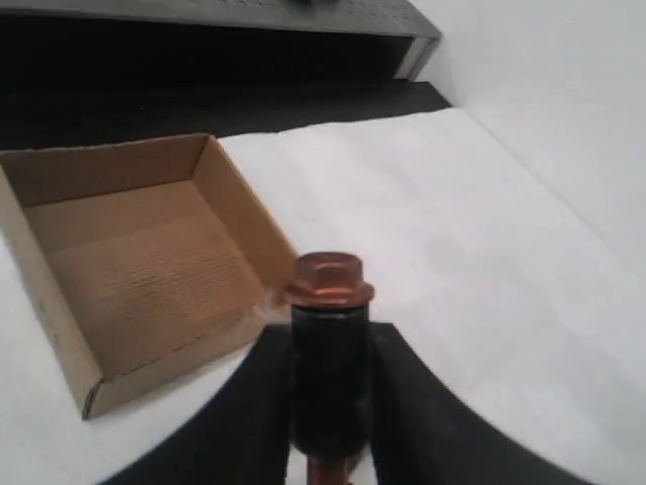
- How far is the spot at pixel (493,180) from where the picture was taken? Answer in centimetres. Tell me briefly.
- In this image, the depth of the spot at pixel (493,180) is roughly 64 cm.
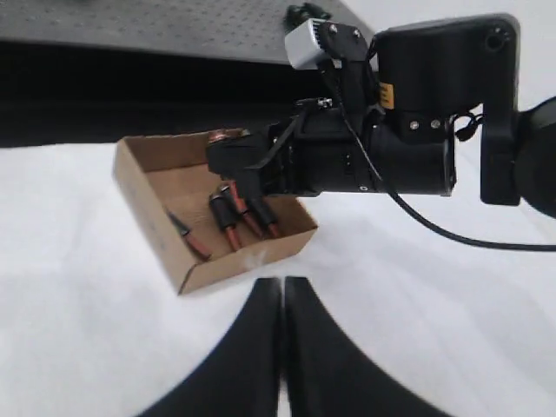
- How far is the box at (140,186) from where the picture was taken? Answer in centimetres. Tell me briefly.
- In this image, the depth of the box at (140,186) is roughly 39 cm.
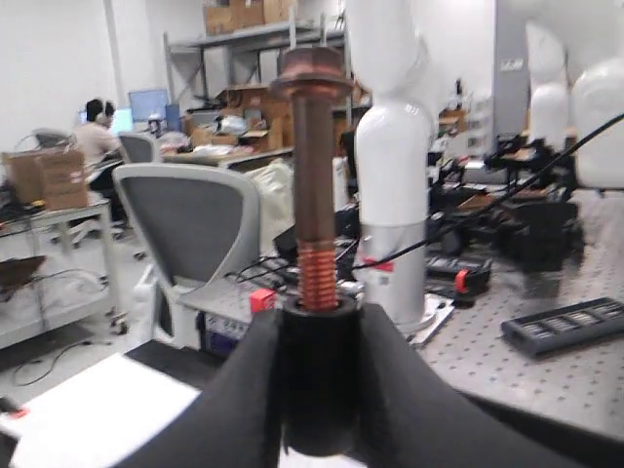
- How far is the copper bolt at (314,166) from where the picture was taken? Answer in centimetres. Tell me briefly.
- In this image, the depth of the copper bolt at (314,166) is roughly 10 cm.
